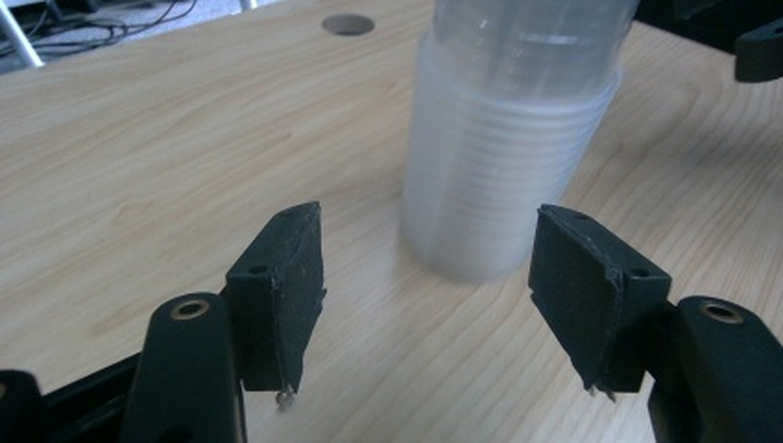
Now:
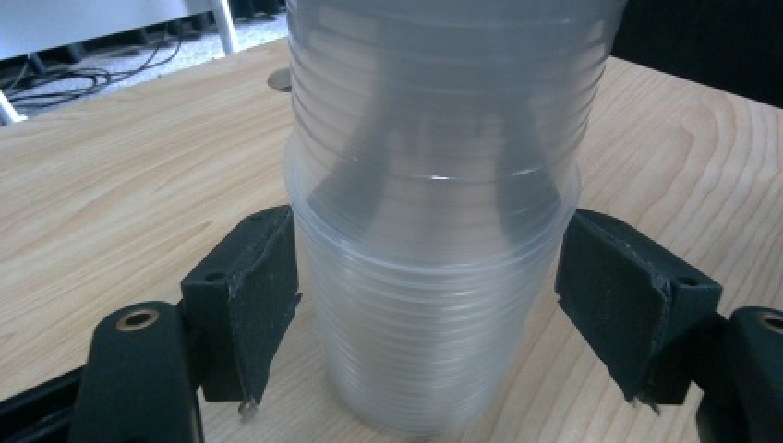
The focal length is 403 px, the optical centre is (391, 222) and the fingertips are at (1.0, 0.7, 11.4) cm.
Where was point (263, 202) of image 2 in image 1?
[335, 120]
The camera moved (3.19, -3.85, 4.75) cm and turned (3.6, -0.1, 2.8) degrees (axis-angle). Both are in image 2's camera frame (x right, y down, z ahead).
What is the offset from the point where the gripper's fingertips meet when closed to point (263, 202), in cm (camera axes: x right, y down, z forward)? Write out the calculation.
In image 1: (335, 120)
Lens distortion: small
Corrected for the turn = (335, 120) rotated by (-3.6, 0.1, -2.8) degrees = (332, 149)
Disparity in x = 332 - 263 = 69 px
Pixels from centre = 332 - 391 = -59 px
Depth = (focal length × move right - pixels from centre × move ahead) / disparity = (403 × 3.19 - (-59) × 4.75) / 69 = (1285.57 - (-280.25)) / 69 = 1565.82 / 69 = 22.7 cm
Right of the camera = (x - centre x) × depth / focal length = (263 - 391) × 22.7 / 403 = -7.2 cm
Down from the camera = (y - centre y) × depth / focal length = (202 - 222) × 22.7 / 403 = -1.1 cm
From the fingertips = (right, down, depth) - fingertips = (-7.2, -1.1, 22.7) - (1.0, 0.7, 11.4) = (-8.2, -1.8, 11.3) cm
Between the fingers? no
